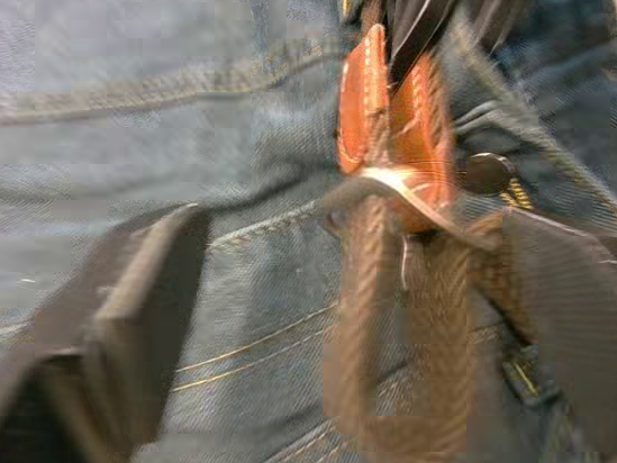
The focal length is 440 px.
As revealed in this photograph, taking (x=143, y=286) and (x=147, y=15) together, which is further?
(x=147, y=15)

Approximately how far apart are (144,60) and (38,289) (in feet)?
0.32

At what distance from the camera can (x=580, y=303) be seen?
73mm

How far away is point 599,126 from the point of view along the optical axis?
14.9 centimetres

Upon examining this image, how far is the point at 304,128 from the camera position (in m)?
0.16

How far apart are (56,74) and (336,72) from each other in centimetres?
11.7

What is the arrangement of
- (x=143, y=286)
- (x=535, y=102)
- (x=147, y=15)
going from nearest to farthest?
(x=143, y=286)
(x=535, y=102)
(x=147, y=15)

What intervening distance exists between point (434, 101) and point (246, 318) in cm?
8.9

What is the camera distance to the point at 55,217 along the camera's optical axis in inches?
6.44

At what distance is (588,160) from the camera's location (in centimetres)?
14.7

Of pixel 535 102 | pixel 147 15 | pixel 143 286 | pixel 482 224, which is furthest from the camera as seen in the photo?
pixel 147 15

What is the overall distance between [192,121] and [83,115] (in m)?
0.05

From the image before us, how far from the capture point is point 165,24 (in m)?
0.18

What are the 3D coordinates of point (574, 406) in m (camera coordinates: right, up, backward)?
(0.046, -0.030, -0.075)

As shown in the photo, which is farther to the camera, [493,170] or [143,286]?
[493,170]

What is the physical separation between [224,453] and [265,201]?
0.08 metres

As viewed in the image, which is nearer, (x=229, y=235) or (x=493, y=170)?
(x=493, y=170)

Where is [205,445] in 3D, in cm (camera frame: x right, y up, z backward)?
(-3.2, -6.6, -13.9)

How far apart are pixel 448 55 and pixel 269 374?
107 mm

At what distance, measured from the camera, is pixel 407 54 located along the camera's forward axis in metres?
0.11

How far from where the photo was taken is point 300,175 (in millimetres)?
154

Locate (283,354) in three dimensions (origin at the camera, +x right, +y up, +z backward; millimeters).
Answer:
(-8, -39, -143)

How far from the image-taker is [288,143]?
15.6 cm
